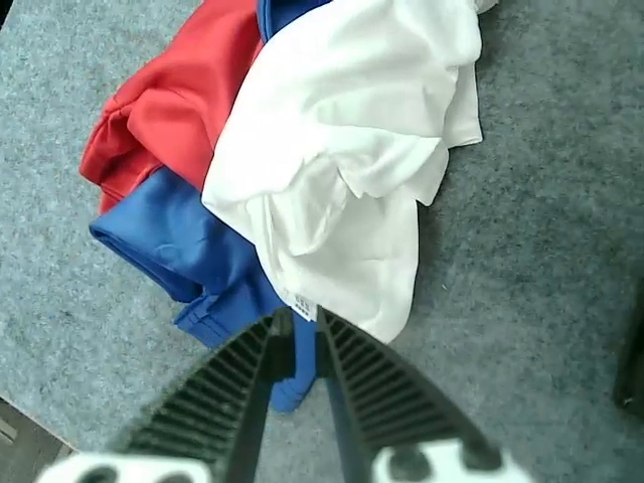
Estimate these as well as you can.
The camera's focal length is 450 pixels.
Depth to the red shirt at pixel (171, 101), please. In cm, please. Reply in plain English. Approximately 24.9 cm.
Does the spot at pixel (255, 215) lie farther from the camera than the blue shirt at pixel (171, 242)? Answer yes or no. no
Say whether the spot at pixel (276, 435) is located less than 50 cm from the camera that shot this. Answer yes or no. yes
